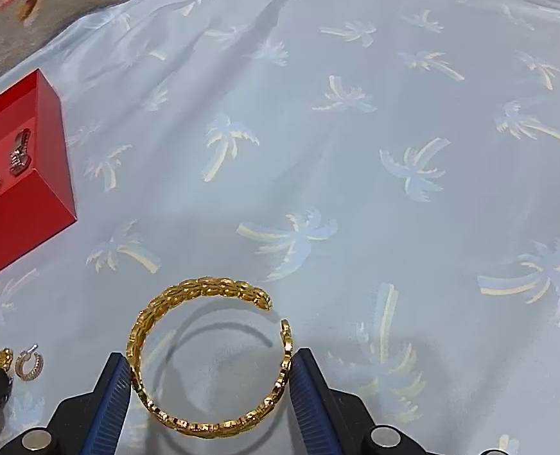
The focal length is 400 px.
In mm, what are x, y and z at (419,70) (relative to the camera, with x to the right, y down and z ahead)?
(107, -117, 269)

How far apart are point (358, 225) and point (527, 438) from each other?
12.2 cm

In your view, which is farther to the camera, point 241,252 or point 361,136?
point 361,136

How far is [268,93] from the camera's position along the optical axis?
274 mm

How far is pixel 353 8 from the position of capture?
332mm

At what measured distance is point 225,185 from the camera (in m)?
0.227

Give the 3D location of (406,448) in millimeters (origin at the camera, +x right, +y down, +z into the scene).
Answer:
(29, 46, 73)

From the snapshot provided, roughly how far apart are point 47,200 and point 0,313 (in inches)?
3.14

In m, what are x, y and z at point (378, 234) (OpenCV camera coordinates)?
(0.047, 0.003, 0.183)

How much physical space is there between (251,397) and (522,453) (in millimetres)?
109

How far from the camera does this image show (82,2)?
16.86 inches

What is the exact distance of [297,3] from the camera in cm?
33.3

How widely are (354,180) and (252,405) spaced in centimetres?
12.6

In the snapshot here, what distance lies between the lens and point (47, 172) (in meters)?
0.224

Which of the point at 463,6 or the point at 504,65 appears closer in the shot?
the point at 504,65

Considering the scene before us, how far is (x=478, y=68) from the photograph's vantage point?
26.2cm

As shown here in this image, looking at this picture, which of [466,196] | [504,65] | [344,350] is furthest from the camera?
[504,65]

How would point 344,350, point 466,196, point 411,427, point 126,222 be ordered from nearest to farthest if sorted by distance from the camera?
point 411,427 → point 344,350 → point 466,196 → point 126,222

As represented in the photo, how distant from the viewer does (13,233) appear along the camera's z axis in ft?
0.712

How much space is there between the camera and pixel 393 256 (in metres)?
0.174

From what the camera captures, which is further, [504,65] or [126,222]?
[504,65]

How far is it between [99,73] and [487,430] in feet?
1.480

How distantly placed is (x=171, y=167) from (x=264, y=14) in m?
0.201
